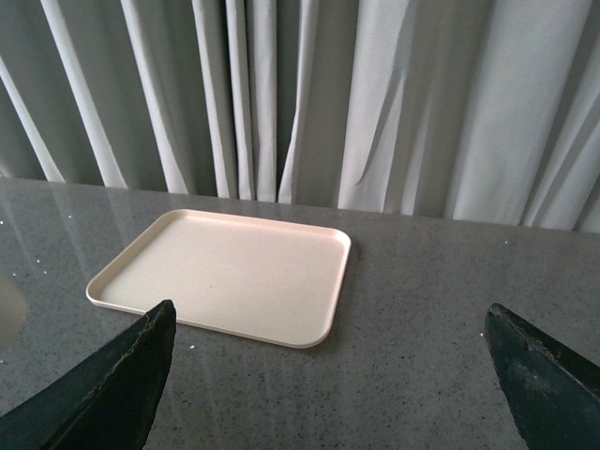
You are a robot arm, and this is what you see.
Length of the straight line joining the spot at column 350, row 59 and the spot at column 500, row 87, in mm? I get 201 mm.
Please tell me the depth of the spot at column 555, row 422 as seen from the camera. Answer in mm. The camera is 76 mm from the spot at column 555, row 422.
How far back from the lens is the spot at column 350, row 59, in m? Roughly 0.522 m.
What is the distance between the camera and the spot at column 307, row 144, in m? The spot at column 307, row 144 sits about 0.599 m away.
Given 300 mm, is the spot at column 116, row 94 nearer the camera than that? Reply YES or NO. NO
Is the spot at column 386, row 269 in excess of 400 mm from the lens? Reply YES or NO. YES
